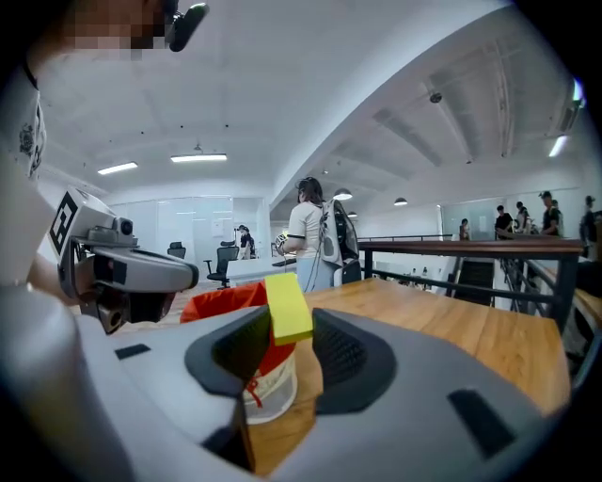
farthest of the spot at pixel (x=198, y=130) and the container at (x=227, y=301) - The spot at pixel (x=198, y=130)
d(the spot at pixel (x=198, y=130), the container at (x=227, y=301)) - 3.62 meters
camera depth of the spot at pixel (x=216, y=235) - 3.62 meters
